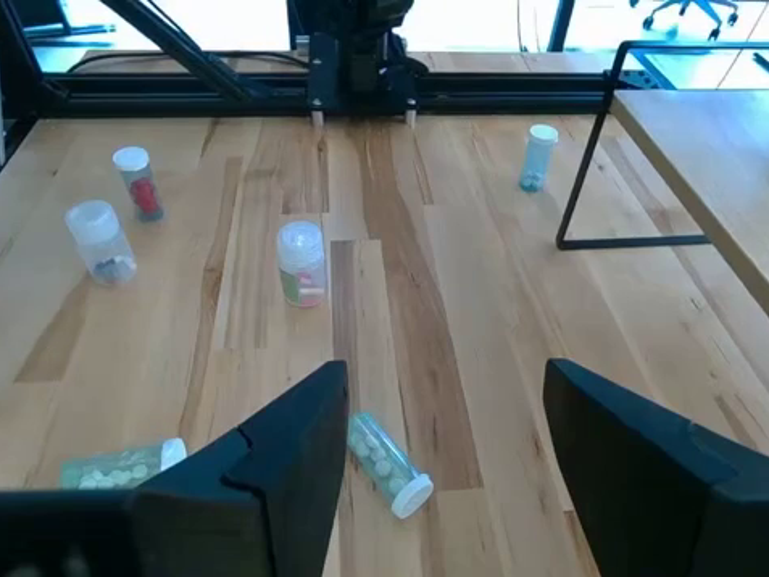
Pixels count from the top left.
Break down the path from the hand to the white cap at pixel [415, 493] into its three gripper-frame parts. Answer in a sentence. The displacement from the fingertips to the white cap at pixel [415, 493] in the end-effector frame is 0.2 inches to the left, 5.9 inches down and 5.3 inches forward.
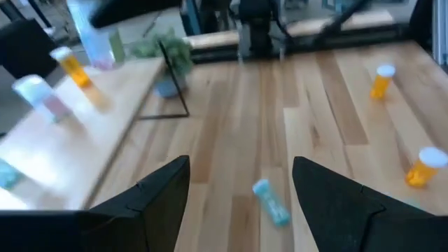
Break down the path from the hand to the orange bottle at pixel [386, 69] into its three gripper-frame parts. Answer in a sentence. The displacement from the fingertips to the orange bottle at pixel [386, 69] in the end-effector frame is 10.7 inches to the right, 0.7 inches up and 12.2 inches forward.
